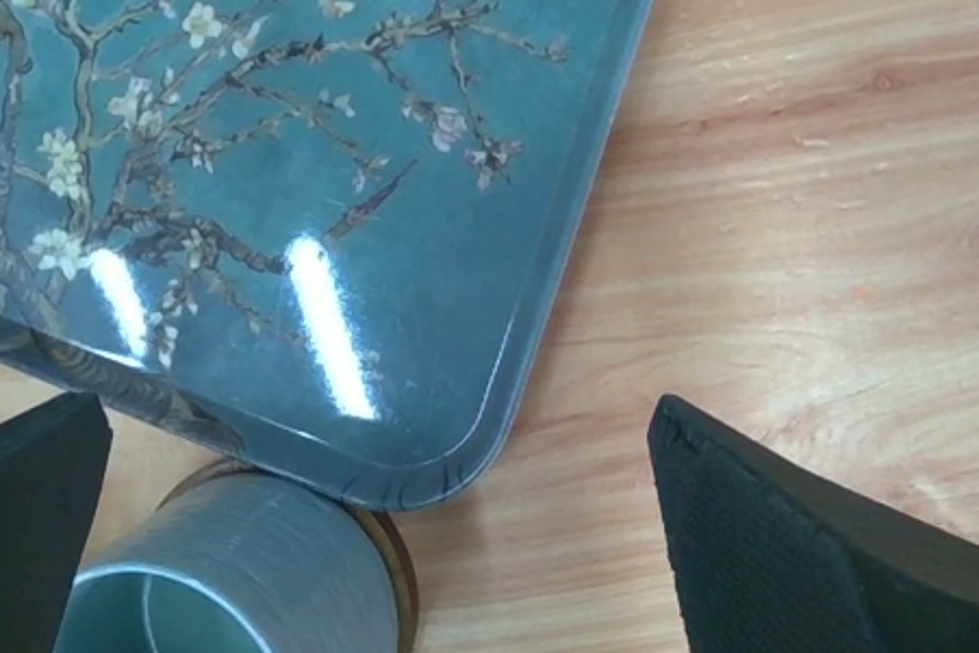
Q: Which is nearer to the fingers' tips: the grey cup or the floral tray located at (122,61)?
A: The grey cup.
